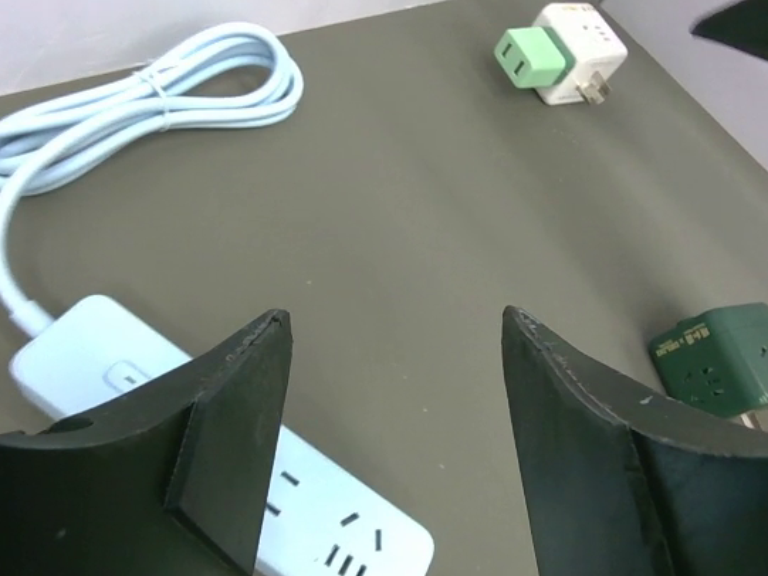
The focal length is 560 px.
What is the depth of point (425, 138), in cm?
38.0
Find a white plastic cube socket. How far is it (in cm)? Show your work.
Position in the image: (584, 30)
Edges: (579, 3), (582, 100)
Apparent size = √((582 - 579)² + (100 - 3)²) = 97 px
True size ≈ 7.6 cm
Depth = focal length × true size / apparent size = 560 × 7.6 / 97 = 43.9 cm
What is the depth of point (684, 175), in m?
0.477
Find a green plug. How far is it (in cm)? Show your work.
Position in the image: (530, 57)
Edges: (507, 30), (555, 83)
Apparent size = √((555 - 507)² + (83 - 30)²) = 72 px
True size ≈ 5.3 cm
Depth = focal length × true size / apparent size = 560 × 5.3 / 72 = 41.2 cm
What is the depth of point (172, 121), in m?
0.287
